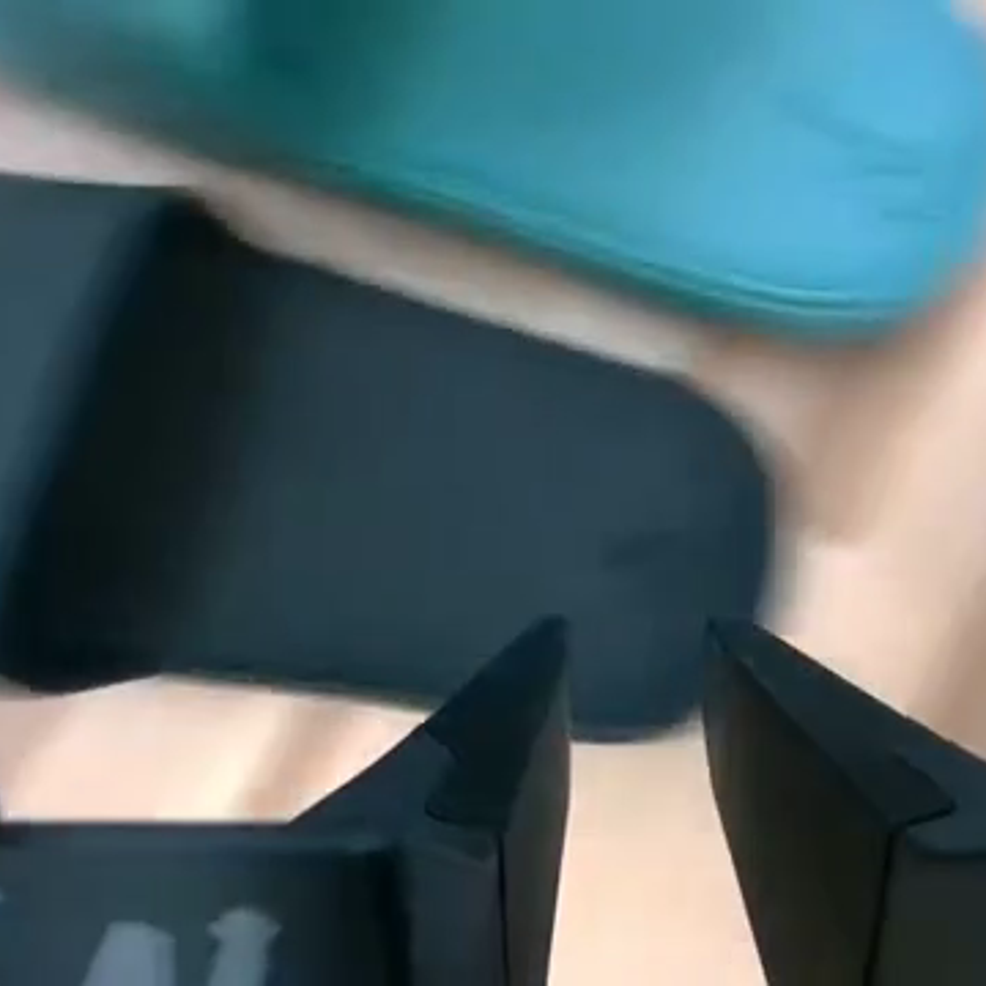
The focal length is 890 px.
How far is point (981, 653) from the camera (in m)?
0.196
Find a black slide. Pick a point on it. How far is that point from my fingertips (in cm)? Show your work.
Where the fingertips would meet: at (644, 656), depth ≈ 11.0 cm
Black slide: at (113, 453), depth ≈ 15.1 cm
Ahead = object depth − fingertip depth = 15.1 − 11.0 = 4.1 cm
Right of the fingertips ≈ -8.7 cm
Down from the fingertips ≈ -2.7 cm
Straight-line distance = √(ahead² + right² + down²) = √(4.1² + (-8.7)² + (-2.7)²) = 10.0 cm
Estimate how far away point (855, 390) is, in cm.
20.2
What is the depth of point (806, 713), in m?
0.078
